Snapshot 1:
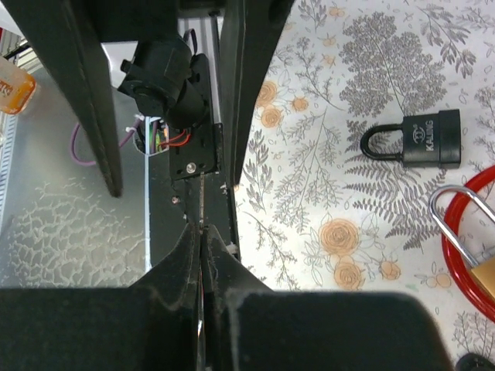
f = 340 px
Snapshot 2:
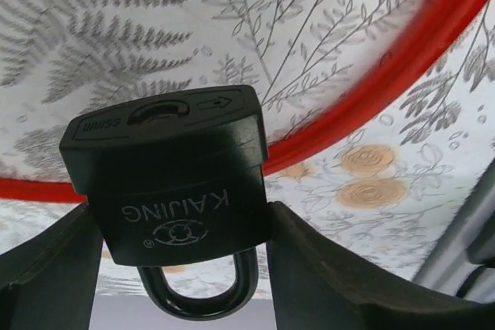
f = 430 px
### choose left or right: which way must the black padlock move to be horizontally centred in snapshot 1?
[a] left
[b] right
[a]

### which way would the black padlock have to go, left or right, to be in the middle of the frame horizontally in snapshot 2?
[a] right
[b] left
[a]

